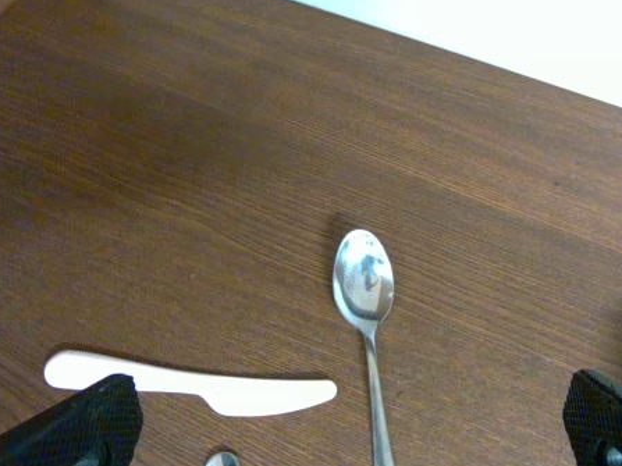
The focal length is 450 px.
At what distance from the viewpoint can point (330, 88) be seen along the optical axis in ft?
1.289

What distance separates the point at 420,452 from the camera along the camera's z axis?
26.3 cm

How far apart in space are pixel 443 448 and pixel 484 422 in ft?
0.102

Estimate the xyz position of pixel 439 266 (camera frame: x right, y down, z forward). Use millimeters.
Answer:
(92, 24, 315)

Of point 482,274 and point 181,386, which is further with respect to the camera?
point 482,274

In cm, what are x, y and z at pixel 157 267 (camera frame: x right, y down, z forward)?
(-10.5, 2.4, 32.4)

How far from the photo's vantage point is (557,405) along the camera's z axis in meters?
0.270

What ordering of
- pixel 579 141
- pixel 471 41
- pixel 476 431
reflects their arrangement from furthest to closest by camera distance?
pixel 471 41
pixel 579 141
pixel 476 431

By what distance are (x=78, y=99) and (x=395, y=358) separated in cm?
33.1

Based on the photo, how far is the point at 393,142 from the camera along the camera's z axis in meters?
0.366

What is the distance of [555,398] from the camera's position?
0.271 m

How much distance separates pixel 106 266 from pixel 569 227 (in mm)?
338

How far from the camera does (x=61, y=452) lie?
0.075m

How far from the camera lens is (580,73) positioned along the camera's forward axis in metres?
0.371

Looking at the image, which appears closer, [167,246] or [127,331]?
[127,331]

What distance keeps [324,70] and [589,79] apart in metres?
0.233

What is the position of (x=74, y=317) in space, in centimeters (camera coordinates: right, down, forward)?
(-15.3, 5.6, 31.0)

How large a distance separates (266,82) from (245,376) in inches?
9.70

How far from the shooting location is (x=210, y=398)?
282 millimetres

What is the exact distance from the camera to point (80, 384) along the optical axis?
0.944 ft

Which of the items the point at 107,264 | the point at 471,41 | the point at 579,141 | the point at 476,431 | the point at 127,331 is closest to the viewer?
the point at 476,431

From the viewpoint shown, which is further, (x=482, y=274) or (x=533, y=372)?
(x=482, y=274)

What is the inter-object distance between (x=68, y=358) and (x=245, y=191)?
0.159 metres
